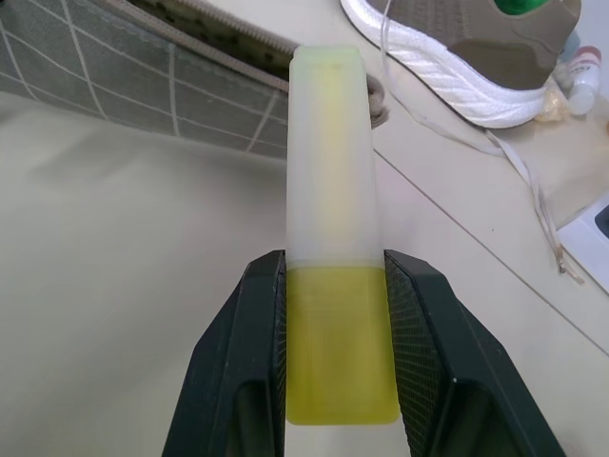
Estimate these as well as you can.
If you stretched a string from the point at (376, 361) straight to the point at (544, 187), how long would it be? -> 33.6 centimetres
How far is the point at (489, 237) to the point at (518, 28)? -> 17.6 centimetres
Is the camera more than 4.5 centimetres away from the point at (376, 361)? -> yes
